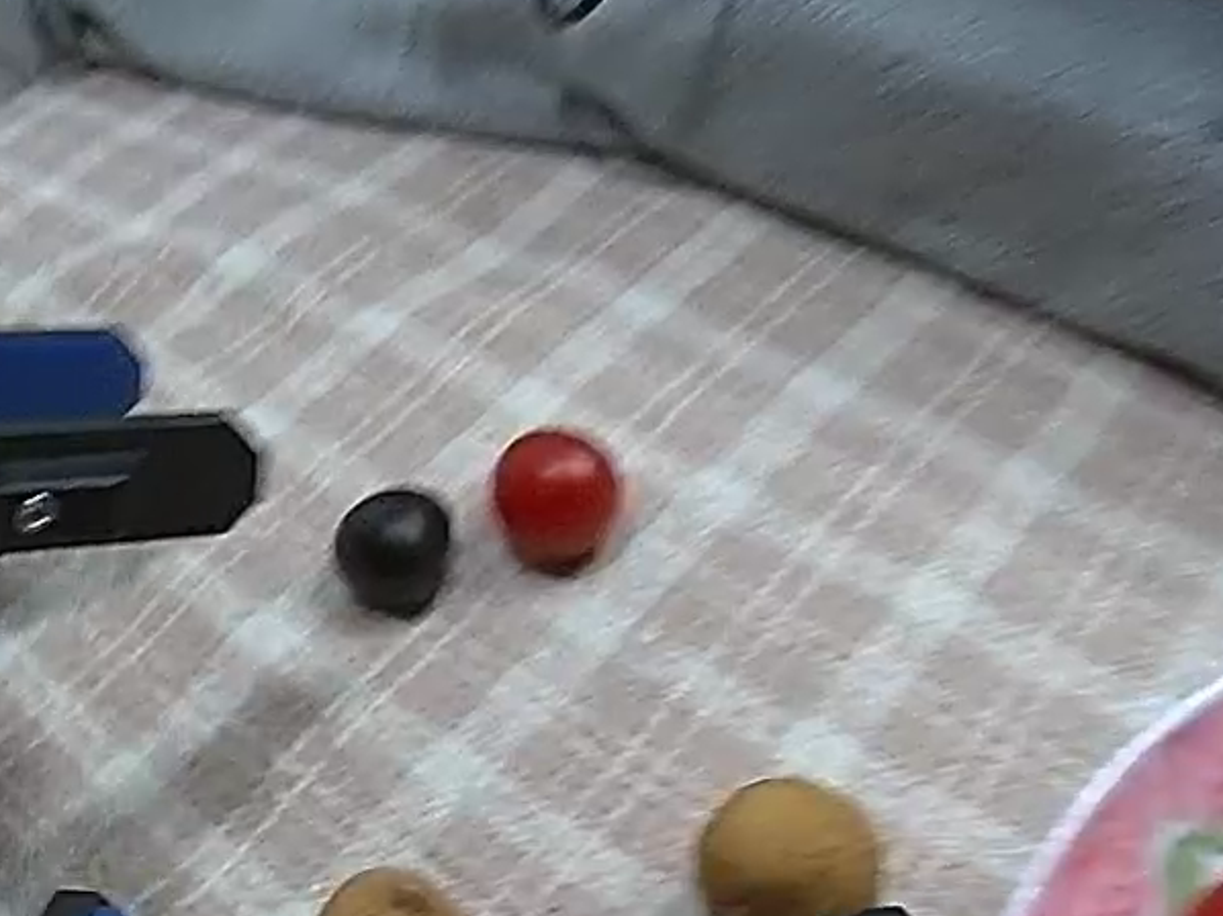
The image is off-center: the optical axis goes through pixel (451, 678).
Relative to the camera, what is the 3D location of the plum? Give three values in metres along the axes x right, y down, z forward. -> (-0.014, -0.009, 0.239)
